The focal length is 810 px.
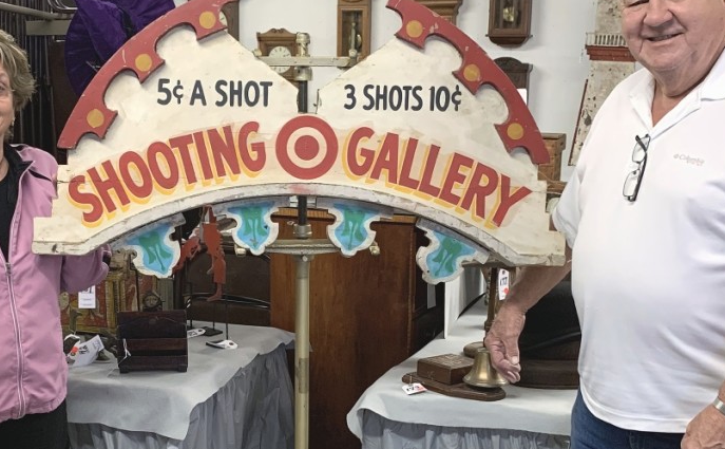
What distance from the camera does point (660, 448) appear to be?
137 centimetres

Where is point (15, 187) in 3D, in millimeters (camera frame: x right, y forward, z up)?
(-741, 1677, 79)

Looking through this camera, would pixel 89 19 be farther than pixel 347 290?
No

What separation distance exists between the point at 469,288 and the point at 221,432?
3.31ft

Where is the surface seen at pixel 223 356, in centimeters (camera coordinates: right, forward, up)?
(-39, 225, -37)

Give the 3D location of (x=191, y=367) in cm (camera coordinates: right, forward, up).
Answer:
(-46, 215, -38)

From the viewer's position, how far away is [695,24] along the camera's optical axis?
50.2 inches

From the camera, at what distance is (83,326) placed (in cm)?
243

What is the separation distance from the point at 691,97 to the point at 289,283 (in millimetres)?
1527

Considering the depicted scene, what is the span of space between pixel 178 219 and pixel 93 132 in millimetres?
228

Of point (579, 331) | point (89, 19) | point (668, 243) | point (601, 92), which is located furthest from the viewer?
point (601, 92)

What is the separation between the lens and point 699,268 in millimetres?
1275

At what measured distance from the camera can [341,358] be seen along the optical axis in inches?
101

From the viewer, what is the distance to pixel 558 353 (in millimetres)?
2112

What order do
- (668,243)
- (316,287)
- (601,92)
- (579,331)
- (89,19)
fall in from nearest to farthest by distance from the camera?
(668,243) → (89,19) → (579,331) → (316,287) → (601,92)

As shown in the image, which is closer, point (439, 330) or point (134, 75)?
point (134, 75)

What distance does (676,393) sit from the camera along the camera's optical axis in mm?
1338

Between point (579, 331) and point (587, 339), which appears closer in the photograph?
point (587, 339)

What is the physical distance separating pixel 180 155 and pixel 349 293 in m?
1.13

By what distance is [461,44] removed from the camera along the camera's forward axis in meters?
1.47

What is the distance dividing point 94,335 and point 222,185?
1108mm

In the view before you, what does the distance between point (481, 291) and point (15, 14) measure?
6.95 ft

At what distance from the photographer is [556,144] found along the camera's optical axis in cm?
239
